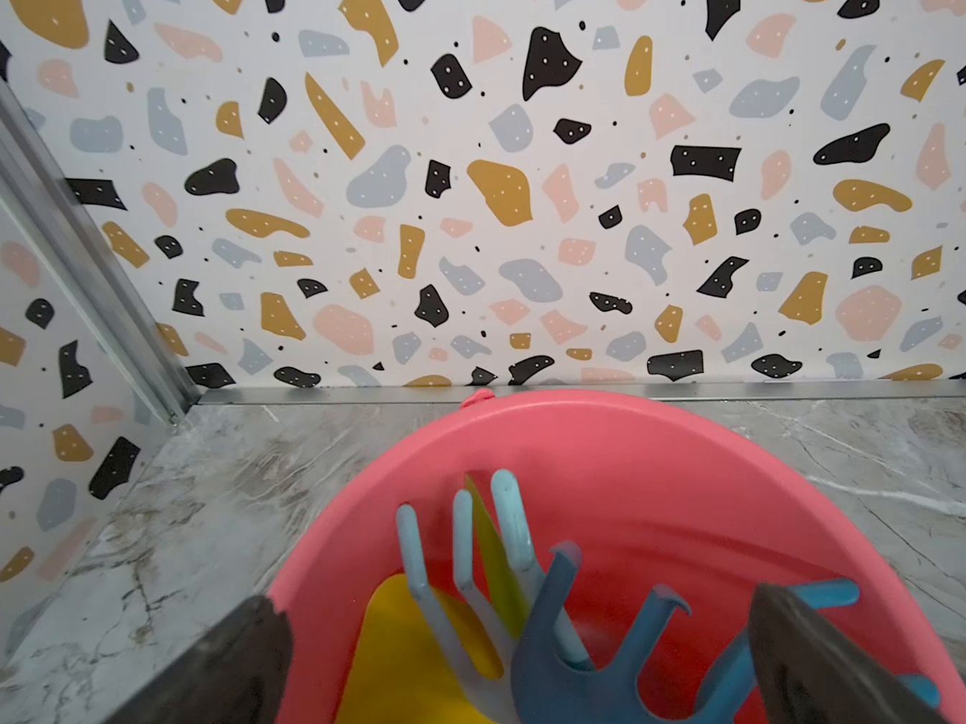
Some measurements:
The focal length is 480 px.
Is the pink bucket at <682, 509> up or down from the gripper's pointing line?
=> down
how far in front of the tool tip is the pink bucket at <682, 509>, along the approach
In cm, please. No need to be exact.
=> around 10 centimeters
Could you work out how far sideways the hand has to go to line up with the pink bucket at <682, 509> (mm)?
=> right 73 millimeters
